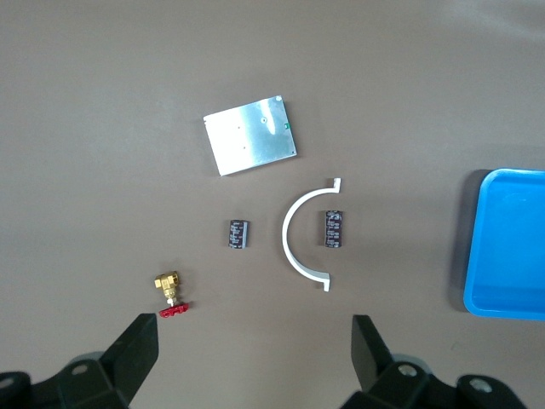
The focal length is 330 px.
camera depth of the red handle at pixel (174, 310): 57.7cm
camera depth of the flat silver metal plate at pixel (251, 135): 53.3cm
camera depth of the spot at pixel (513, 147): 57.4cm
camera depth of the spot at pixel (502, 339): 61.9cm
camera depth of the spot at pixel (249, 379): 62.9cm
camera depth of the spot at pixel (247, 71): 55.7cm
